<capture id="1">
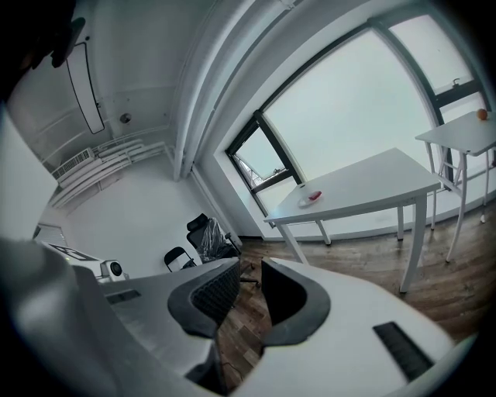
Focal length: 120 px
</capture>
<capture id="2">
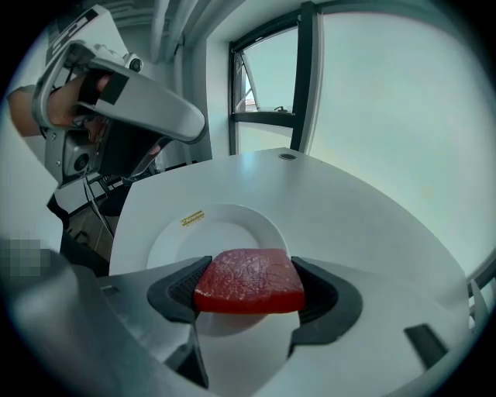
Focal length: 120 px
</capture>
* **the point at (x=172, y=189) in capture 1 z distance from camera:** 2.30 m
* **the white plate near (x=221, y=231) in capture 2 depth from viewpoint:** 0.15 m
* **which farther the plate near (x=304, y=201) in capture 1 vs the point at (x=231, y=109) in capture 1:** The point at (x=231, y=109) in capture 1
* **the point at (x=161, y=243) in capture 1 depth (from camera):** 1.93 m
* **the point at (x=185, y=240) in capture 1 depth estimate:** 2.19 m
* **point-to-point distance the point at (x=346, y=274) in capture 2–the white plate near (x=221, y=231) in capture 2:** 0.17 m
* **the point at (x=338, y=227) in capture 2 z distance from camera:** 0.16 m
